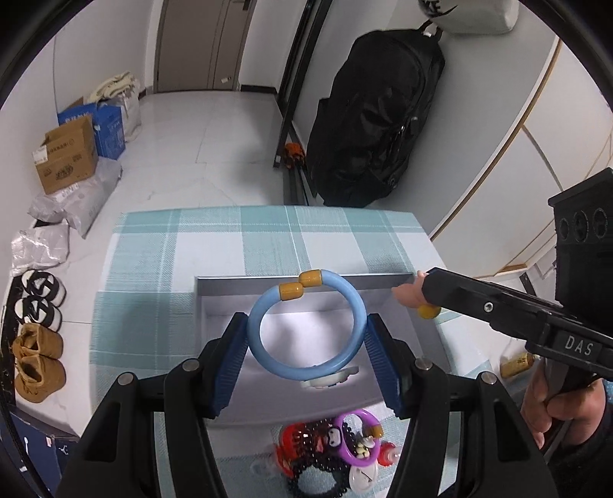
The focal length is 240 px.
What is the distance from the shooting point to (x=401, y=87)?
29.6cm

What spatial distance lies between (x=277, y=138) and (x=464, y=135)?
1.198m

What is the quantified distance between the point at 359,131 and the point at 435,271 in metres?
0.376

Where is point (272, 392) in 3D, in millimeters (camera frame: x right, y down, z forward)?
(-26, 103, 165)

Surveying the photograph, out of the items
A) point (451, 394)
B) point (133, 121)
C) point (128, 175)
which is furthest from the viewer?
point (133, 121)

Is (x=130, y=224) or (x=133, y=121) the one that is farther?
(x=133, y=121)

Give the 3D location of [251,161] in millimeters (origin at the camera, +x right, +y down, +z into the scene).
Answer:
(-269, -501, 1088)

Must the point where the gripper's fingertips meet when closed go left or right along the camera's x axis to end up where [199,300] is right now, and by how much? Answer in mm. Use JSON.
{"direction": "left", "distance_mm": 73}

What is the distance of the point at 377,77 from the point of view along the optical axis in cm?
31.7

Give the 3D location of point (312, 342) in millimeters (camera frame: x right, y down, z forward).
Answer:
(6, 72, 202)

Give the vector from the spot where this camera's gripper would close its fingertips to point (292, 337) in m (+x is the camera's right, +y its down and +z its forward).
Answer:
(-0.011, 0.033, 0.070)

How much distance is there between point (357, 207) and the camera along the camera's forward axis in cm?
53.2

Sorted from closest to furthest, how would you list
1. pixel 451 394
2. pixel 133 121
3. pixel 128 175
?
pixel 451 394 → pixel 128 175 → pixel 133 121

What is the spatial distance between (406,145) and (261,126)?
127.2 cm

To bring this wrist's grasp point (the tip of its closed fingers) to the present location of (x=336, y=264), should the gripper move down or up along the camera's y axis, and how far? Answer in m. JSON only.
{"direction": "up", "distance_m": 0.031}

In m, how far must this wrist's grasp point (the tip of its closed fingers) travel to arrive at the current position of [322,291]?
0.065

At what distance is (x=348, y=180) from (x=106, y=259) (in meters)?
0.456

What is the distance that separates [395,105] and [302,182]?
2.305 ft

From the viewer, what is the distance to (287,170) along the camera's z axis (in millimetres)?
1085

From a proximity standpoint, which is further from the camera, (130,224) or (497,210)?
(497,210)

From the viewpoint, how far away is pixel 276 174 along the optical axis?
106.4 centimetres

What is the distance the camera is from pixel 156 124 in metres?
1.141

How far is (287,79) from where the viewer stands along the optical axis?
1.599 m

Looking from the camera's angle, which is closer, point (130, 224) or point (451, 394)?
point (451, 394)

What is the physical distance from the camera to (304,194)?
963mm

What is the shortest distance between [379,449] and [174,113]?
6.440 feet

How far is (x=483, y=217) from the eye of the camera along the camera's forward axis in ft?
1.409
